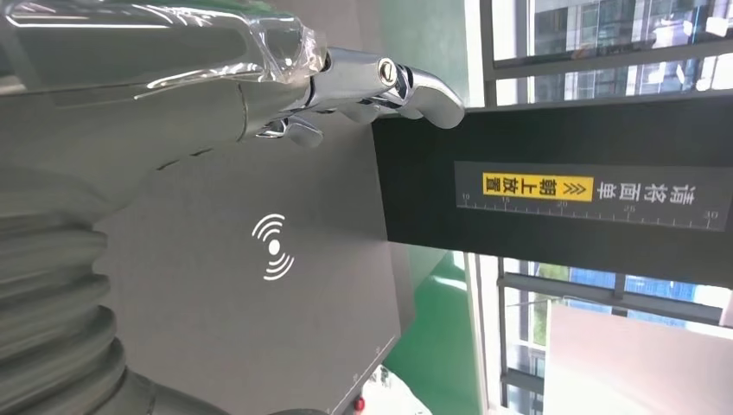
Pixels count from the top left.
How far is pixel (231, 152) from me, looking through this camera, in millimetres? Measured from the camera, pixel (231, 152) is 234 millimetres away.
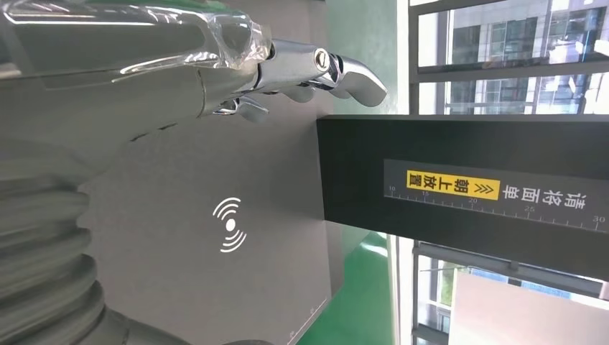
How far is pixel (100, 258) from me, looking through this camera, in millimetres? Measured from the camera, pixel (100, 258) is 177 millimetres away.
